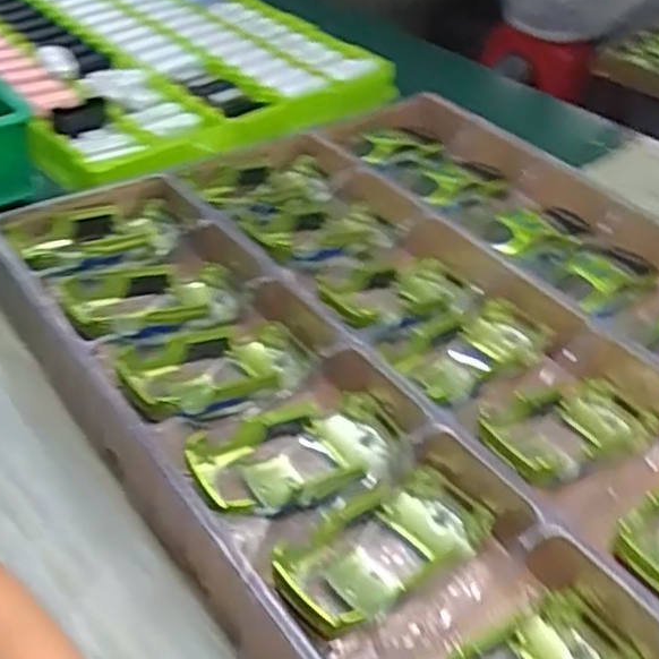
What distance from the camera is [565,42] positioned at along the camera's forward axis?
2003mm

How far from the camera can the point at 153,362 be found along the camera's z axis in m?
0.489

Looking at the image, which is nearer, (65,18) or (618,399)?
(618,399)

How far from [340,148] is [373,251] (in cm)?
14.0

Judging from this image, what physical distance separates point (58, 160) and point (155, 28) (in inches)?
11.16

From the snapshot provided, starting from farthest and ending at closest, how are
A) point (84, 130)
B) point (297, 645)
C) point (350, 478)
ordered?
point (84, 130) → point (350, 478) → point (297, 645)

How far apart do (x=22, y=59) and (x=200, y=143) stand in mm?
250

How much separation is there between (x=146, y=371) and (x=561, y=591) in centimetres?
26.4

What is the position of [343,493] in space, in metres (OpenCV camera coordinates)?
(0.007, 0.089, 0.434)

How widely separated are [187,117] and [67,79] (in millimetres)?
140

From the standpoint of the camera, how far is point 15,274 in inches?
20.38

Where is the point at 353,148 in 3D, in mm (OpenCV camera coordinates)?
(22, -168, 732)

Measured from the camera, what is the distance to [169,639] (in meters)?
0.389

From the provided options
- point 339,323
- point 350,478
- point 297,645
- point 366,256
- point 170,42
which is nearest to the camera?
point 297,645

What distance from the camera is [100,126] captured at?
735 millimetres

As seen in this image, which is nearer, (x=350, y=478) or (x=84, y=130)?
(x=350, y=478)

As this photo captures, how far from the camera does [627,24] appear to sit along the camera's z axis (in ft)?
6.528

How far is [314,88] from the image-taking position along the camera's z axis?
83.6cm

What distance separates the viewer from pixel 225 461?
0.448 meters

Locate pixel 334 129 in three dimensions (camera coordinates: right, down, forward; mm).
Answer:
(5, -188, 738)

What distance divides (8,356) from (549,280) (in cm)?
39.3

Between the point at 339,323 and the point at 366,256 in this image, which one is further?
the point at 366,256

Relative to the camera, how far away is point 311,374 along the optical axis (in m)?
0.529
